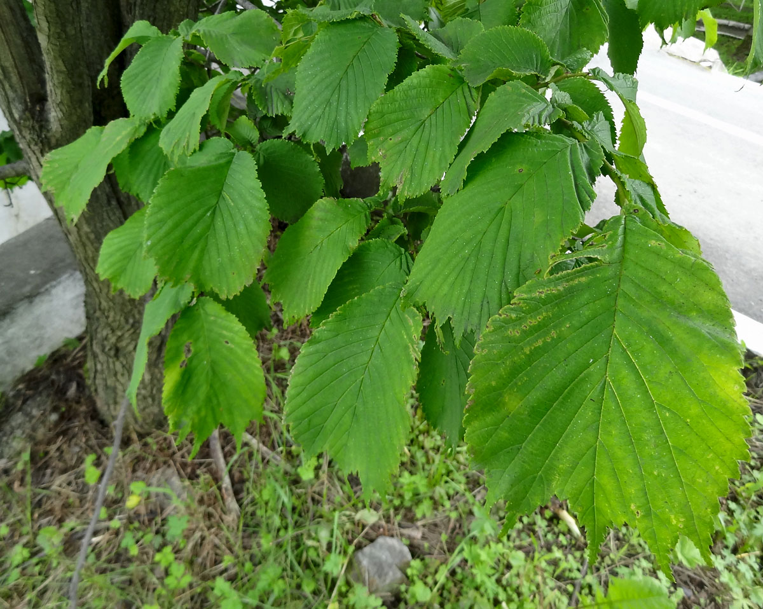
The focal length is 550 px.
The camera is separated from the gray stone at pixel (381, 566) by 70 cm.
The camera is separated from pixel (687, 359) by 24 cm.
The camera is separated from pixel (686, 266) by 24 cm.
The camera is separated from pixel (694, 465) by 23 cm.
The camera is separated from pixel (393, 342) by 32 cm.
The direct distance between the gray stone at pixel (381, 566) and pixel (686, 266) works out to 59 cm.
